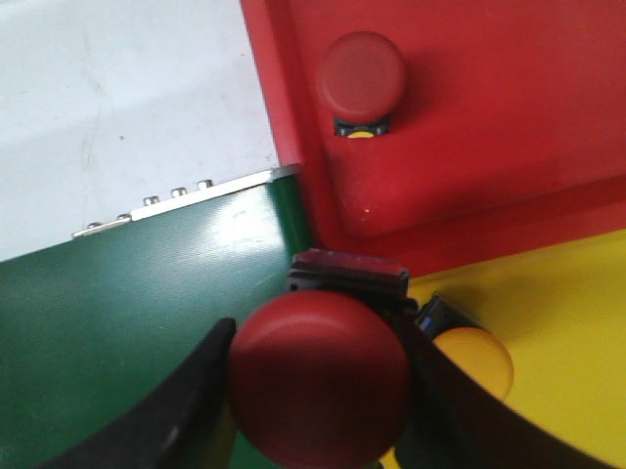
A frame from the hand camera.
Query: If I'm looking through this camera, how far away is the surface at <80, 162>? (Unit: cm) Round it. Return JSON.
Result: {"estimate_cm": 30}
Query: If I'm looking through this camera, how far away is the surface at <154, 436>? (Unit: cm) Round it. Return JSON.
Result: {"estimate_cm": 7}
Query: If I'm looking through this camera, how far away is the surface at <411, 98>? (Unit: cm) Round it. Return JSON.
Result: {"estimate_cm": 28}
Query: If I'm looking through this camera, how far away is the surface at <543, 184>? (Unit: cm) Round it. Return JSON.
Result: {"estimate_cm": 27}
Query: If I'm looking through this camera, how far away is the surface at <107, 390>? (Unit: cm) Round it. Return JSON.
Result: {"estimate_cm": 23}
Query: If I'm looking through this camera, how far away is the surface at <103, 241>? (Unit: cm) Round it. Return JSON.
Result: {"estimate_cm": 23}
